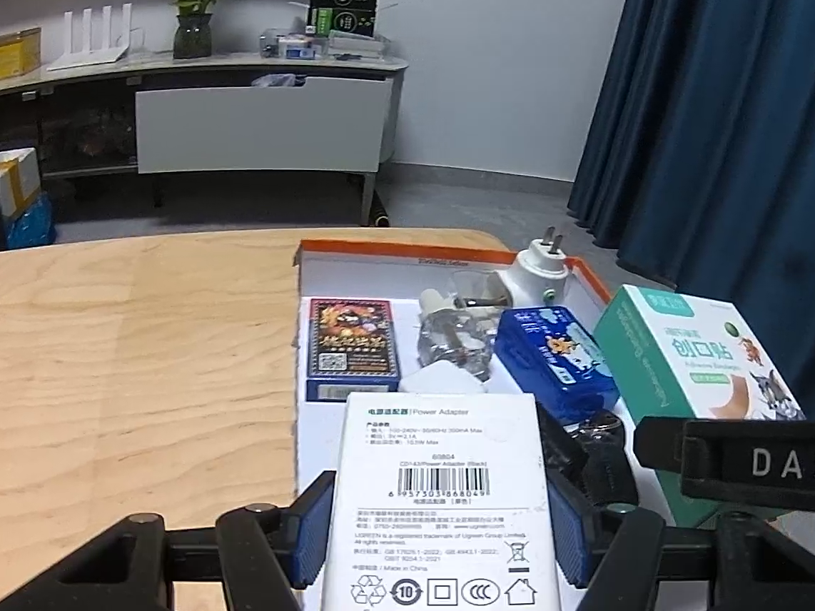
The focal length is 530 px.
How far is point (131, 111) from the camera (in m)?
1.051
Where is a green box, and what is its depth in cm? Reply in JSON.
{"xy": [679, 355], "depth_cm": 18.2}
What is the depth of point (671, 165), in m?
1.298
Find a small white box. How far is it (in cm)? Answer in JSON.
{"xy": [442, 519], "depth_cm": 12.9}
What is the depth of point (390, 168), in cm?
170.4
